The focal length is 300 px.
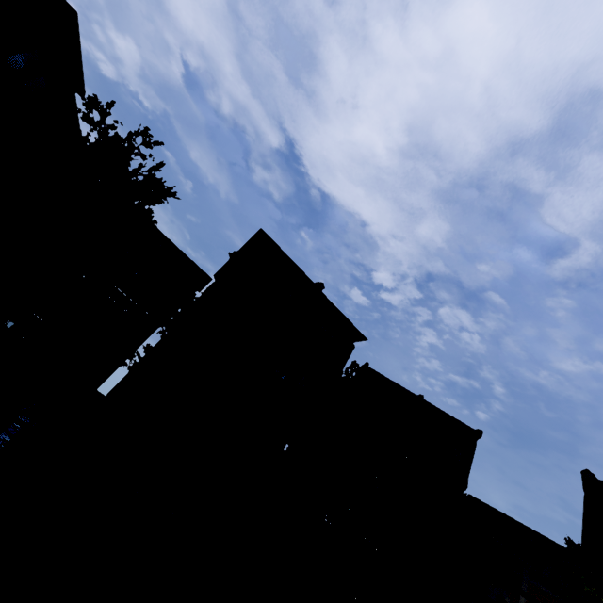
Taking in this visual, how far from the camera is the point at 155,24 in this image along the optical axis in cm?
7600

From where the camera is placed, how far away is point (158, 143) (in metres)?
11.6

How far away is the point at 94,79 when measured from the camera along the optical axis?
73.9 metres

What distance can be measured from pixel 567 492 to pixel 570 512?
4419 millimetres

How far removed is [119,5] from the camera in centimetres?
7212

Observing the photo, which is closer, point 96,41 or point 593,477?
point 593,477

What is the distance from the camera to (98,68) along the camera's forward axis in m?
73.7

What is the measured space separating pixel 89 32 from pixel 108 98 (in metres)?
13.5

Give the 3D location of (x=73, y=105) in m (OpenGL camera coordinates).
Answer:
(-16.12, 13.85, -21.36)

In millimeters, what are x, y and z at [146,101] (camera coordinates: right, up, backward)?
(-40739, 52627, -79250)

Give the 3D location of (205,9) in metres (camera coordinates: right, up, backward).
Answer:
(-24.84, 75.74, -78.31)

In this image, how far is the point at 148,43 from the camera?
76.5 m

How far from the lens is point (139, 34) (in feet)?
247

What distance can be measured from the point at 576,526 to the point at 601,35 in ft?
418

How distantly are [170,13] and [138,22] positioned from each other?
8.27 meters

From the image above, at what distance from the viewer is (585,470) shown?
21.9 m

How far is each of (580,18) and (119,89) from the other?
122 meters

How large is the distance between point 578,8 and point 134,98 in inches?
4675

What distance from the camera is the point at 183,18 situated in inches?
3049
